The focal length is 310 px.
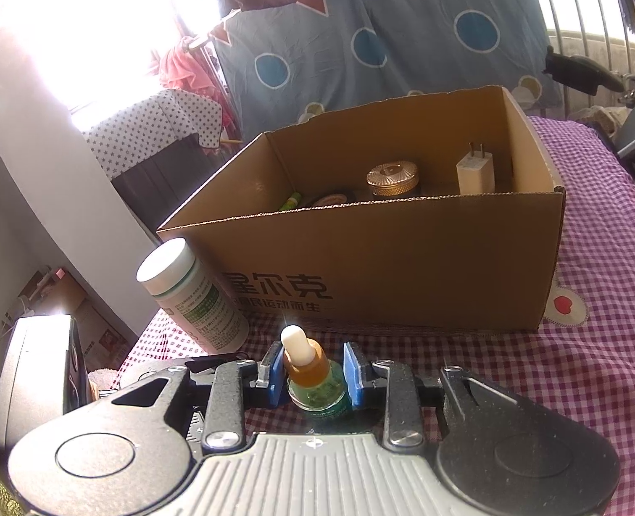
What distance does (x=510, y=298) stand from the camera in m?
0.156

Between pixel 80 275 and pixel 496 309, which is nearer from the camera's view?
pixel 496 309

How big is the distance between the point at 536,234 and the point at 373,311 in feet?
0.400

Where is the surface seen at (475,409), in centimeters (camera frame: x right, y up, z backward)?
(3.8, -3.6, -6.1)

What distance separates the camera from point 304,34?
122.6cm

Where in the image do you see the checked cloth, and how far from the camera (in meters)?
(548, 365), 0.146 meters

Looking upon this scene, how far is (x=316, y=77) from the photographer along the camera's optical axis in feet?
4.505

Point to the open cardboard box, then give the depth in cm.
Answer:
(401, 276), 17.7 cm

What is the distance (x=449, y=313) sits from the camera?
0.184 metres

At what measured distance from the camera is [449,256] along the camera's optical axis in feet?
0.502

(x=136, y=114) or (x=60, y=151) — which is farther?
(x=136, y=114)

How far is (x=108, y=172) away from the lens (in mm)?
851

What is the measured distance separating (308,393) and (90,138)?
3.624 feet

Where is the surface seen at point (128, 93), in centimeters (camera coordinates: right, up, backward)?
(-107.2, 95.8, -137.7)

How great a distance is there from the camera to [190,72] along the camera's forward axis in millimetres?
1463

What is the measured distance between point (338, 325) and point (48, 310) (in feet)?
3.219

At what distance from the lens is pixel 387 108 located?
0.982 ft

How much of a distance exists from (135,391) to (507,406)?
9.6cm

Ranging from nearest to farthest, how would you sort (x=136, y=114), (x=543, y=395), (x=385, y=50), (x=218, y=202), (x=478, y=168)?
(x=543, y=395), (x=478, y=168), (x=218, y=202), (x=136, y=114), (x=385, y=50)
